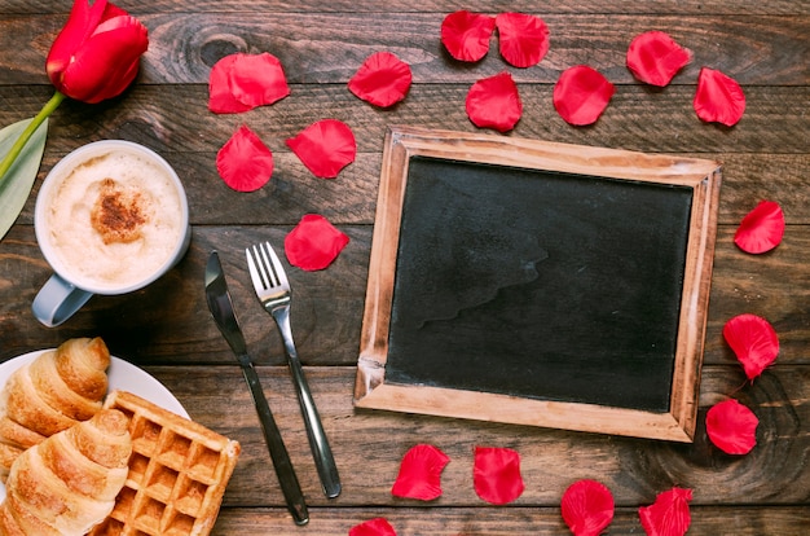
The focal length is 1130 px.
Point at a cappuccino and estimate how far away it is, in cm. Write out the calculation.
Position in the image: (114, 220)
Opposite edges: (49, 259), (175, 183)
Apparent size = √((175 − 49)² + (259 − 183)²) = 147 px
Physical size ≈ 9.0 cm
Distance from the camera = focal length × physical size / apparent size = 1130 × 9.0 / 147 = 69.2 cm
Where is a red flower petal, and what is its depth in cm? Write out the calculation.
Position in the image: (246, 83)
Opposite edges: (208, 92), (284, 73)
Apparent size = √((284 − 208)² + (92 − 73)²) = 78 px
Physical size ≈ 5.2 cm
Distance from the camera = focal length × physical size / apparent size = 1130 × 5.2 / 78 = 75.3 cm
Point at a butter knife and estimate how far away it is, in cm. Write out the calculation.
Position in the image: (255, 386)
Opposite edges: (208, 256), (304, 523)
Apparent size = √((304 − 208)² + (523 − 256)²) = 284 px
Physical size ≈ 18.7 cm
Distance from the camera = focal length × physical size / apparent size = 1130 × 18.7 / 284 = 74.4 cm
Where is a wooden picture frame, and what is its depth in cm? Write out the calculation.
Position in the image: (538, 282)
Opposite edges: (370, 267), (707, 301)
Apparent size = √((707 − 370)² + (301 − 267)²) = 339 px
Physical size ≈ 22.5 cm
Distance from the camera = focal length × physical size / apparent size = 1130 × 22.5 / 339 = 75.0 cm
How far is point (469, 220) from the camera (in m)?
0.753
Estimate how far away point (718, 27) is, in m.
0.766
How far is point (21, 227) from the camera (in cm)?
75.7
